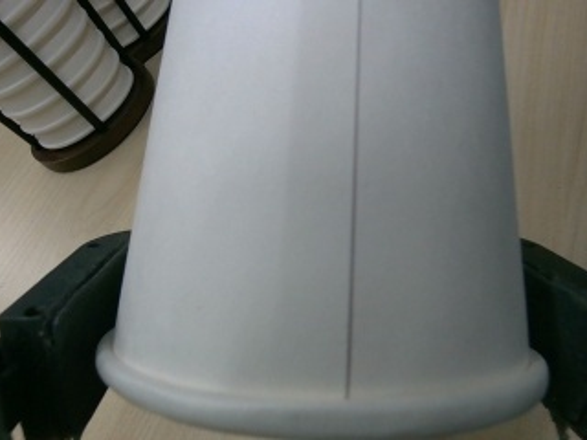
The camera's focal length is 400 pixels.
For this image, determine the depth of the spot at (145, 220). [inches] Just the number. 2.6
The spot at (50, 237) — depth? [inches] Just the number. 9.6
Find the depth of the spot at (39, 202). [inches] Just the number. 10.6
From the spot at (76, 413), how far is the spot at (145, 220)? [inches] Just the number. 1.4
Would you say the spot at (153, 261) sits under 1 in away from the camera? nope
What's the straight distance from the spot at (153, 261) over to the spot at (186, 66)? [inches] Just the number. 1.2
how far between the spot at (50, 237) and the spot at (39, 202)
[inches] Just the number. 1.7
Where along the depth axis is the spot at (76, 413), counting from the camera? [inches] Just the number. 2.6
